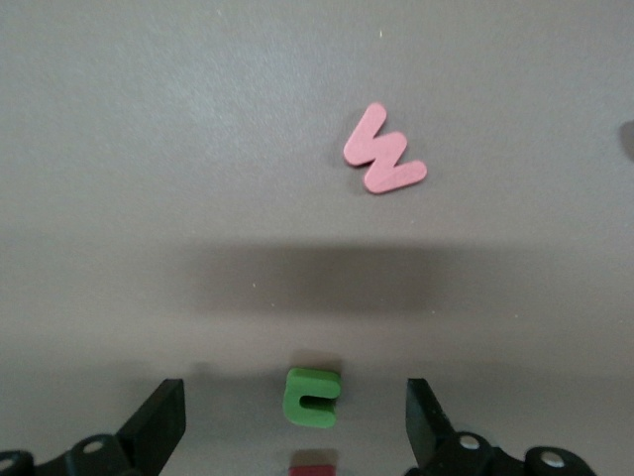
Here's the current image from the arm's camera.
Query: What distance is the spot at pixel (154, 437) from the camera at? Tell me briefly.
Result: Depth: 12.3 cm.
Query: How far away does the spot at pixel (134, 338) sit from the point where this was shot? Tell me briefly.
Result: It's 16.9 cm away.
Query: Estimate the camera's range to the spot at pixel (125, 184). Tell me briefly.
Result: 15.9 cm, roughly.
Query: At what distance from the camera does the spot at pixel (305, 62) appear? Tell me briefly.
Result: Somewhere near 15.3 cm.
